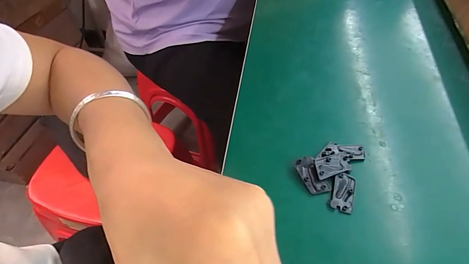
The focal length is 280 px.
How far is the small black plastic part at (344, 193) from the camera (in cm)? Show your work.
Opposite edges: (347, 173), (340, 211)
Actual size ≈ 3.0 cm
Size in the image = √((347 - 340)² + (211 - 173)²) = 39 px
Distance from the camera = focal length × actual size / size in the image = 280 × 3.0 / 39 = 21.5 cm
